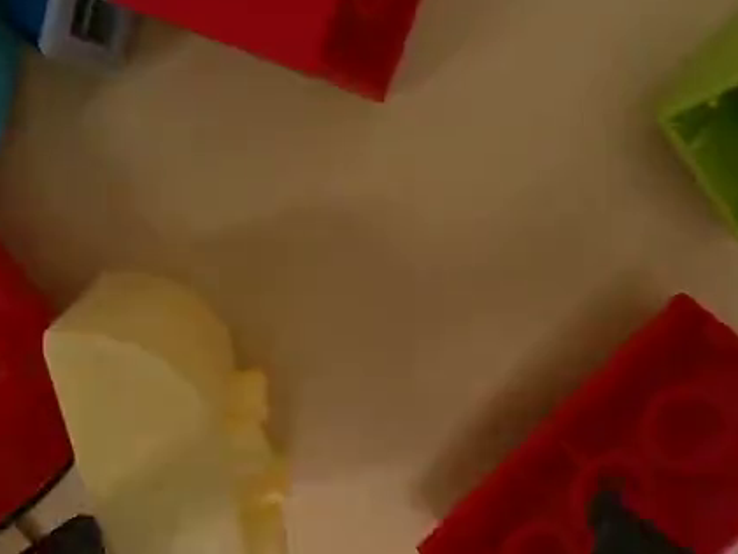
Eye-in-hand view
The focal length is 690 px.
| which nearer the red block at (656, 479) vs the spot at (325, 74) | spot at (325, 74) |
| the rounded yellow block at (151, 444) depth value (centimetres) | 9 |
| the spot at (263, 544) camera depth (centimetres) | 10 |
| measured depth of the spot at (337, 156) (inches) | 4 |
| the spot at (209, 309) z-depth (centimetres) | 12 |
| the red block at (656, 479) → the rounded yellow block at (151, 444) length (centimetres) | 8 |
